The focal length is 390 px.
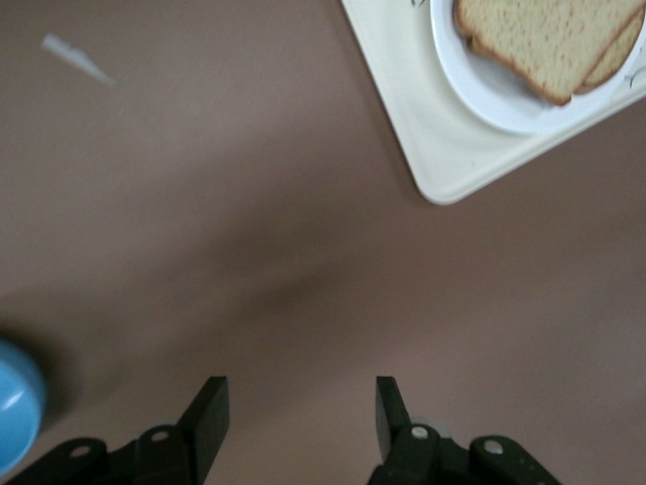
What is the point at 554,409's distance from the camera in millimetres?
528

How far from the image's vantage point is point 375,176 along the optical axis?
1.273 ft

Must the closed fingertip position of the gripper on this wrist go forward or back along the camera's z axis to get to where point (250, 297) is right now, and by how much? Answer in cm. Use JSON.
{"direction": "forward", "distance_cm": 23.0}

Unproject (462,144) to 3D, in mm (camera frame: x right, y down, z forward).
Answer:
(140, -104, 398)

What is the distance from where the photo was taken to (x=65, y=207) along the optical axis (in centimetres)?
33.6

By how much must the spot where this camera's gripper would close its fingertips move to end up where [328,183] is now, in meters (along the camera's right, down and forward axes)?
(0.013, -0.124, 0.216)

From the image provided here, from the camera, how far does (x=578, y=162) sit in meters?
0.432

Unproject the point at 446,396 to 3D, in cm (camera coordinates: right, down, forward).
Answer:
(15.0, 18.6, 48.4)

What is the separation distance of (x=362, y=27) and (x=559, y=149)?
0.250 m

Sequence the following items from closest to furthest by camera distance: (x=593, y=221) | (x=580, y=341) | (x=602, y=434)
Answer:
(x=593, y=221), (x=580, y=341), (x=602, y=434)

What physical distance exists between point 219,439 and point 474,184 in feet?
1.176

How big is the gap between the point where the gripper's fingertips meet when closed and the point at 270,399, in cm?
29.2

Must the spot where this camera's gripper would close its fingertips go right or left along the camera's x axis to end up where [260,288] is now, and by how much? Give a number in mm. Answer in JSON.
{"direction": "left", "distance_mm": 55}

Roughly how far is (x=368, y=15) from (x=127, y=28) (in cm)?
20.4

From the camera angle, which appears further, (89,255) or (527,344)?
(527,344)

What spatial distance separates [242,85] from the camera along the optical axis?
34.0cm

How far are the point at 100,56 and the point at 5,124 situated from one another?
0.307 ft

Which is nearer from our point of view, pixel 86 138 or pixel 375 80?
pixel 86 138

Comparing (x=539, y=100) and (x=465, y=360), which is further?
(x=465, y=360)

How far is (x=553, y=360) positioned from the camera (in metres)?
0.503

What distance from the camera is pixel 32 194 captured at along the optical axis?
328 millimetres

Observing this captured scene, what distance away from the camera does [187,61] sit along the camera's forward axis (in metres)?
0.327

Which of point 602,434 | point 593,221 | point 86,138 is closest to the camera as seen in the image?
point 86,138

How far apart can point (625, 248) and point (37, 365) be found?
0.661 metres

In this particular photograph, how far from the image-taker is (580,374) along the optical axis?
52.0 centimetres

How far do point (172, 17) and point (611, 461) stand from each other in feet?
2.624

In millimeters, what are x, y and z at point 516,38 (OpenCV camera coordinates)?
(173, -189, 352)
